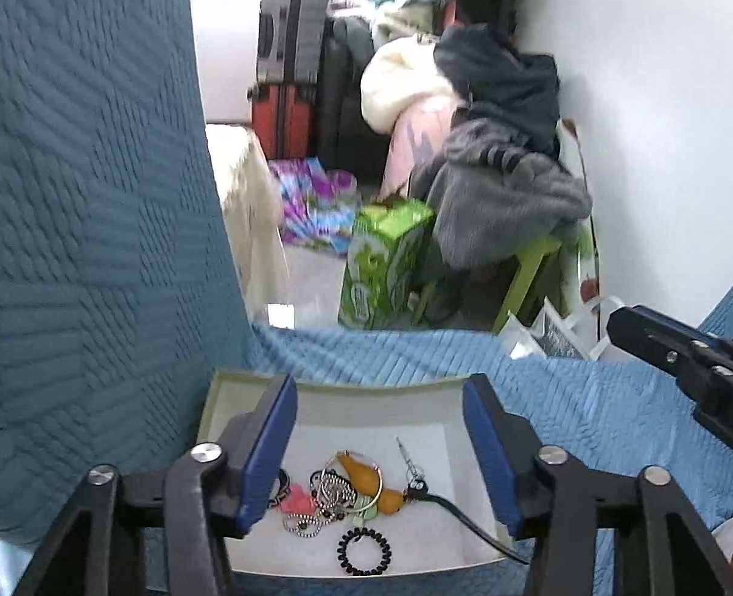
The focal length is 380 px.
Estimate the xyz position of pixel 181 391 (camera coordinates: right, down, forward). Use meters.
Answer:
(-0.153, 0.078, 0.278)

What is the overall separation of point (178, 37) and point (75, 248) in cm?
18.5

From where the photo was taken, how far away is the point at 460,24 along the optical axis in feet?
3.38

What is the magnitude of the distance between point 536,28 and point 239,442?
1507 mm

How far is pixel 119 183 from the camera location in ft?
0.61

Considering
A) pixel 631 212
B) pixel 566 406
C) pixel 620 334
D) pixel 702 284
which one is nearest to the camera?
pixel 620 334

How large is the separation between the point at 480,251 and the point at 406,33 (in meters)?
0.85

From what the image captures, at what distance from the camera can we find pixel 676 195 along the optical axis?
573mm

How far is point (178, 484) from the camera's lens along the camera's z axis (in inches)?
2.60

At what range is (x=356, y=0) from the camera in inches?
47.21

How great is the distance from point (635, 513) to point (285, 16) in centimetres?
151.2

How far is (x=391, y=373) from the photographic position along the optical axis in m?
0.47

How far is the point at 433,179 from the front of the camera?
883 mm

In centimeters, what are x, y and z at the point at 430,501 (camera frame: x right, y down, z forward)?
(6.4, 21.3, 34.6)

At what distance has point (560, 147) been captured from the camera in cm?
86.8

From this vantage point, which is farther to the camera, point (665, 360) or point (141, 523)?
point (665, 360)

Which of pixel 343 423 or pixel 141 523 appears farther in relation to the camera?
pixel 343 423

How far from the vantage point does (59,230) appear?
0.443ft

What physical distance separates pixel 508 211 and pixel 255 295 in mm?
566

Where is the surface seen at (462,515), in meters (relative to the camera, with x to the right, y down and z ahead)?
(0.081, 0.190, 0.279)

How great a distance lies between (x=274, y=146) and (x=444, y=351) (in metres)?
1.28

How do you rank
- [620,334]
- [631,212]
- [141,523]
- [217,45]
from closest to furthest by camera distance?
[141,523] < [620,334] < [631,212] < [217,45]

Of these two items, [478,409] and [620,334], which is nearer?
[478,409]
